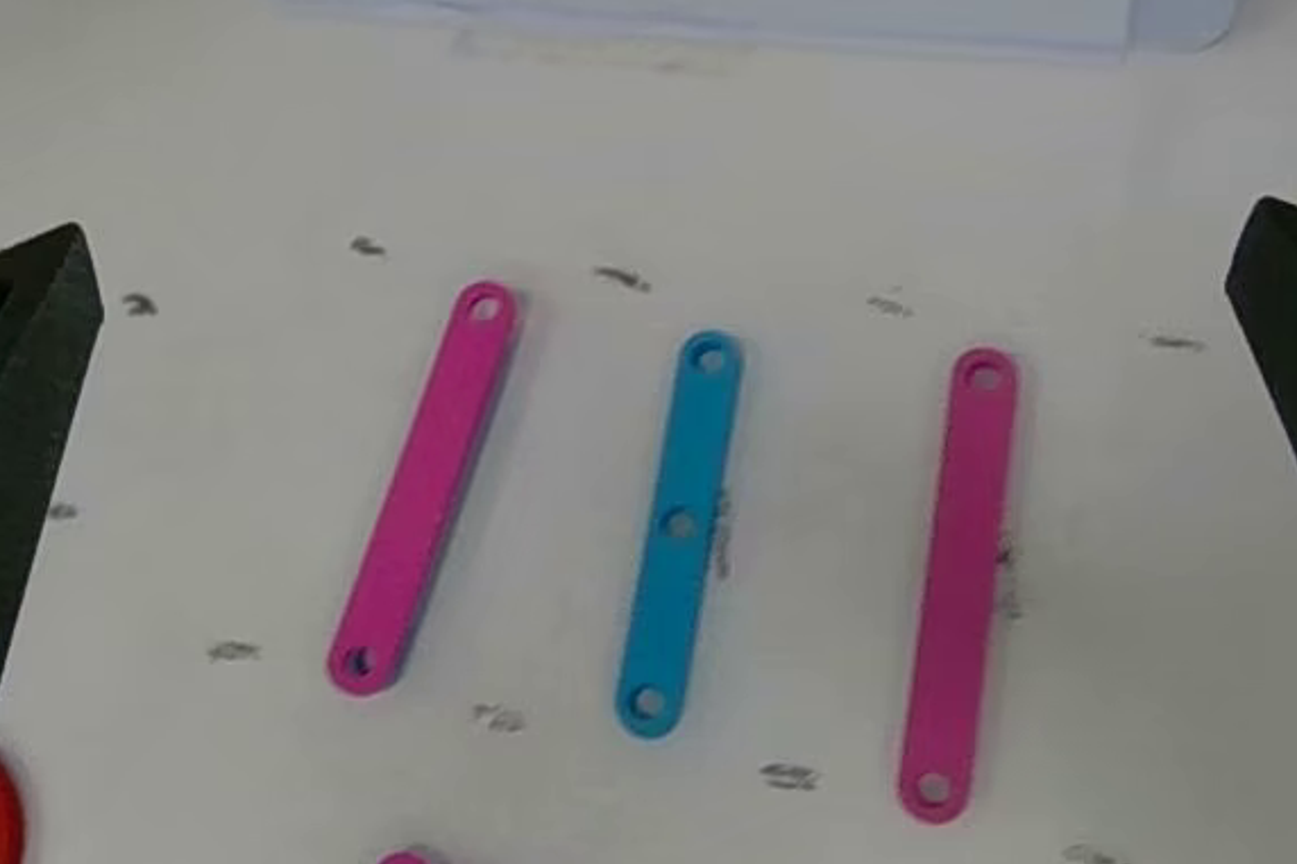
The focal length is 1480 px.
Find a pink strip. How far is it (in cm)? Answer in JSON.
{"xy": [373, 638], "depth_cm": 42.3}
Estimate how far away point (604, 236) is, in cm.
47.1
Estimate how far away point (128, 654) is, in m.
0.457
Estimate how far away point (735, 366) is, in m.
0.432
